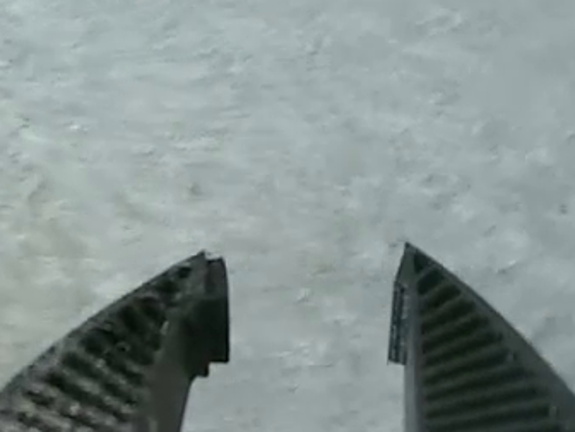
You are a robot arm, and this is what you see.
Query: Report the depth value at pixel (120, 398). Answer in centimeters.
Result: 9.8
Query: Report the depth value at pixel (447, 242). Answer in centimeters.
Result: 28.2
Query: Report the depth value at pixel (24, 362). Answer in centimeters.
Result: 30.4
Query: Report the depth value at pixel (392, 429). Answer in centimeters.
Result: 26.1
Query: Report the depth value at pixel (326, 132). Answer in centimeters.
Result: 31.3
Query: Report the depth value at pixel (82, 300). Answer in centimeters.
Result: 30.9
